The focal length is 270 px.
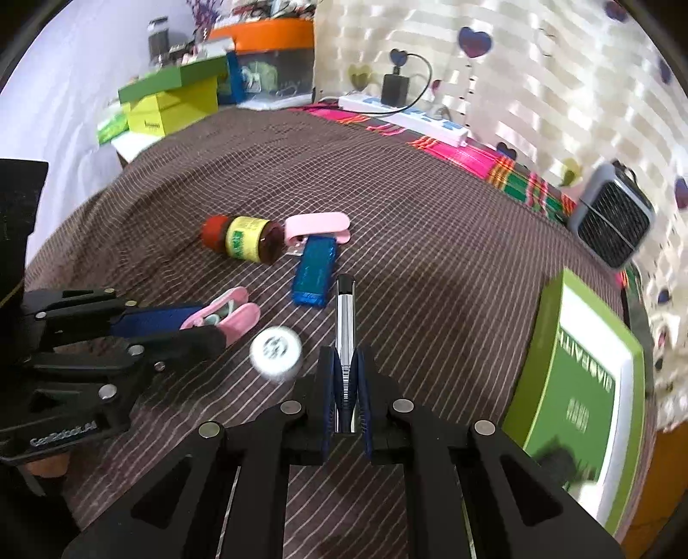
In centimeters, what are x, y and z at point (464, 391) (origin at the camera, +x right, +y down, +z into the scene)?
(6.8, 5.7, 12.8)

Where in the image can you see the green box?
(594, 366)

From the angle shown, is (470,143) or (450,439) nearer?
(450,439)

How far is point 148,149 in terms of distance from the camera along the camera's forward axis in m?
0.292

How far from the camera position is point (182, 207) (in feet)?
0.672

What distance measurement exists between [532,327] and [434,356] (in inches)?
3.49

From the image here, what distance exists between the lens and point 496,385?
0.129 m

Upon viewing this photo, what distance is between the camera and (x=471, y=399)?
0.125 meters

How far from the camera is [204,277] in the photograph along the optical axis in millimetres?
160

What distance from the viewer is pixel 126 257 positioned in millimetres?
166

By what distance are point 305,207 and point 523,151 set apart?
0.405 m

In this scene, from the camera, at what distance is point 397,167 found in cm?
26.5

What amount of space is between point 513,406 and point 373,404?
0.101 m

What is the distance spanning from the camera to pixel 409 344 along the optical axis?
0.143 metres

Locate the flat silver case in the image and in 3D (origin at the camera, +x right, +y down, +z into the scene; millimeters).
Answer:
(345, 327), at (2, 18, 121)

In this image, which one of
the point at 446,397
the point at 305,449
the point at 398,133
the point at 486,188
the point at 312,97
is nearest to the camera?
the point at 305,449

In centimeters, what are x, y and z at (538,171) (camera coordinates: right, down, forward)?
(34.5, -20.7, 33.7)

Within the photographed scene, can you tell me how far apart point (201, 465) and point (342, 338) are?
0.081m

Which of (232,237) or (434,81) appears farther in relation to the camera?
(434,81)
